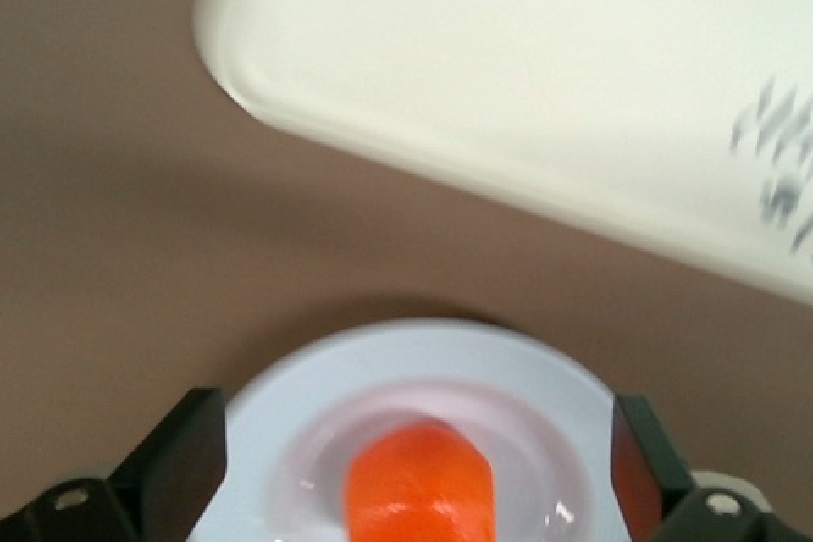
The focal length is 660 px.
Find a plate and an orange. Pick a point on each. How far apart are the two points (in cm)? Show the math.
Plate: at (287, 420), depth ≈ 29.6 cm
Orange: at (419, 502), depth ≈ 27.6 cm
Gap across the image ≈ 6.7 cm
Depth gap = 29.6 - 27.6 = 2.0 cm
Distance = sqrt(gap across the image^2 + depth gap^2) = sqrt(6.7^2 + 2.0^2) = 7.0 cm
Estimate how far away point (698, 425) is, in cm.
33.3
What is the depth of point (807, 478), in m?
0.34
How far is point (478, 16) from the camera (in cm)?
27.5
